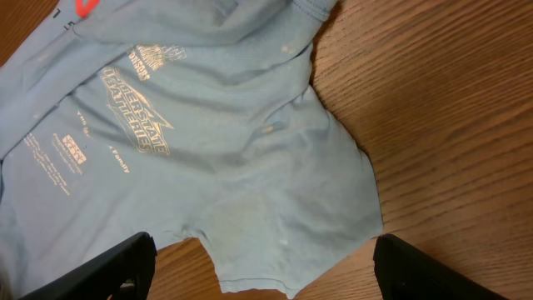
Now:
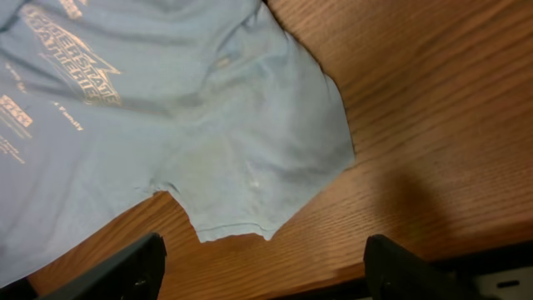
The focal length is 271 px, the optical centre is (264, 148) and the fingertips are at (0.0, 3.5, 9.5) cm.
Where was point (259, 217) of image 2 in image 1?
[284, 275]
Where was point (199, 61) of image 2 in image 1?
[246, 126]
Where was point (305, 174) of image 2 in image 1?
[333, 238]
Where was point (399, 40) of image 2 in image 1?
[430, 126]
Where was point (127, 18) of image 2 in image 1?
[188, 85]
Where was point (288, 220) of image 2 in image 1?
[313, 281]
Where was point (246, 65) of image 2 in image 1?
[288, 134]
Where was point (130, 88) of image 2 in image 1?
[179, 142]
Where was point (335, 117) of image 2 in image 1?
[366, 188]
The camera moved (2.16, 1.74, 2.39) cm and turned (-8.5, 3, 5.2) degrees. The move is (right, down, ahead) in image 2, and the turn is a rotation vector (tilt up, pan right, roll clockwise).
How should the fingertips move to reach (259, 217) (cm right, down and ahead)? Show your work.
In image 1: (284, 275)
Lens distortion: small
Without the rotation = (284, 275) rotated by (8.5, -3, -5.2) degrees = (278, 227)
Disparity in x = 278 - 259 = 19 px
Pixels from centre = 278 - 264 = 14 px
Depth = (focal length · move right - pixels from centre · move ahead) / disparity = (271 · 2.16 - 14 · 2.39) / 19 = (585.36 - 33.46) / 19 = 551.9 / 19 = 29.0 cm
Right of the camera = (x - centre x) · depth / focal length = (259 - 264) · 29.0 / 271 = -0.5 cm
Down from the camera = (y - centre y) · depth / focal length = (217 - 148) · 29.0 / 271 = 7.4 cm
From the fingertips = (right, down, depth) - fingertips = (-0.5, 7.4, 29.0) - (0.0, 3.5, 9.5) = (-0.5, 3.9, 19.5) cm
Between the fingers? no
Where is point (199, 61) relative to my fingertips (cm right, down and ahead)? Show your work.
In image 1: (246, 126)
Lens distortion: small
Without the rotation = (246, 126) rotated by (8.5, -3, -5.2) degrees = (227, 87)
Disparity in x = 227 - 199 = 28 px
Pixels from centre = 227 - 264 = -37 px
Depth = (focal length · move right - pixels from centre · move ahead) / disparity = (271 · 2.16 - (-37) · 2.39) / 28 = (585.36 - (-88.43)) / 28 = 673.79 / 28 = 24.1 cm
Right of the camera = (x - centre x) · depth / focal length = (199 - 264) · 24.1 / 271 = -5.8 cm
Down from the camera = (y - centre y) · depth / focal length = (61 - 148) · 24.1 / 271 = -7.7 cm
From the fingertips = (right, down, depth) - fingertips = (-5.8, -7.7, 24.1) - (0.0, 3.5, 9.5) = (-5.8, -11.2, 14.6) cm
Between the fingers? no
